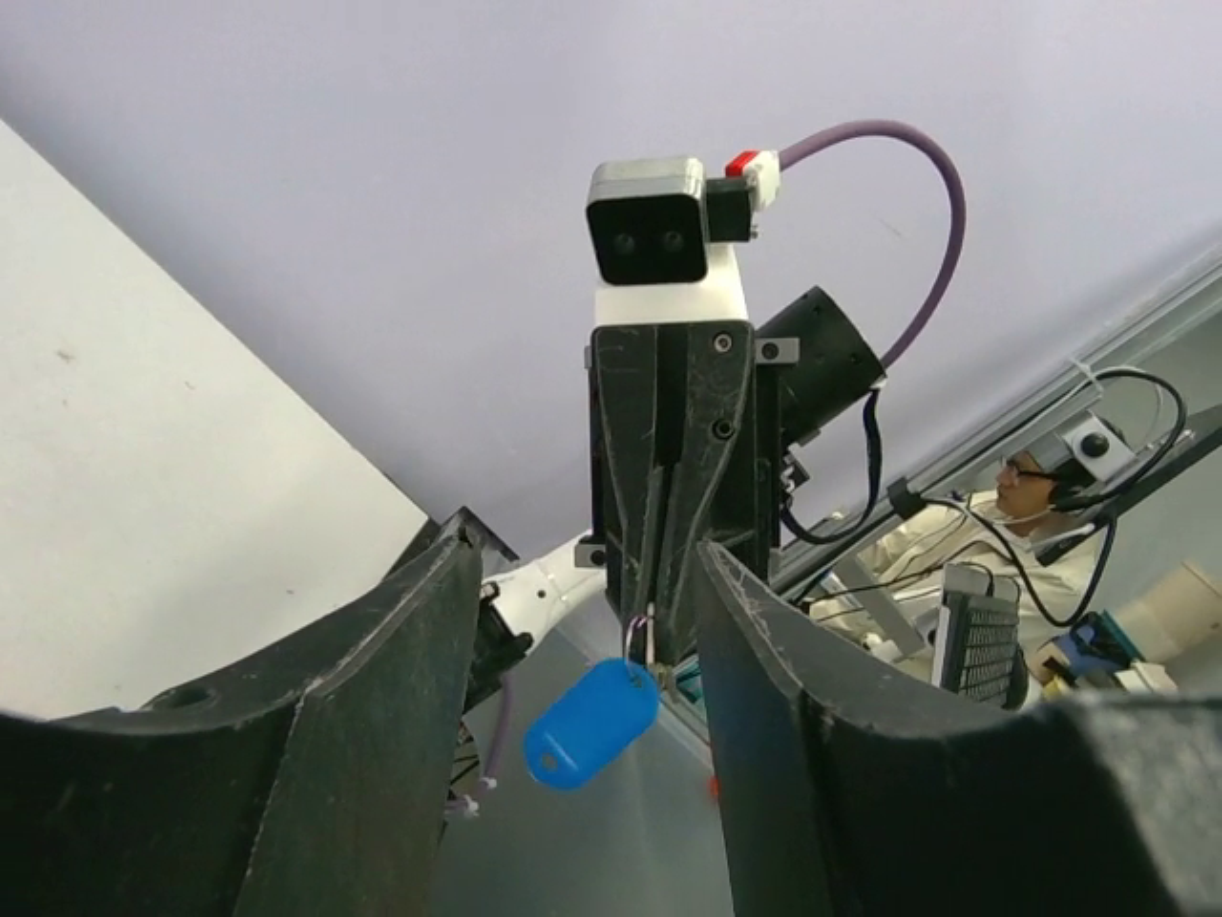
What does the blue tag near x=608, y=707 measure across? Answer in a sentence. The breadth of the blue tag near x=608, y=707 is about 0.021 meters.
